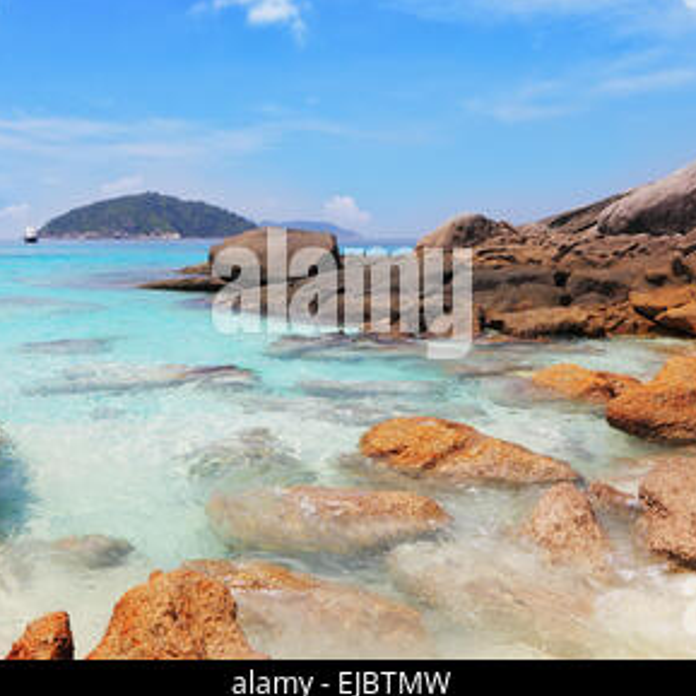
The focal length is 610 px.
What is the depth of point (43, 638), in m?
2.236
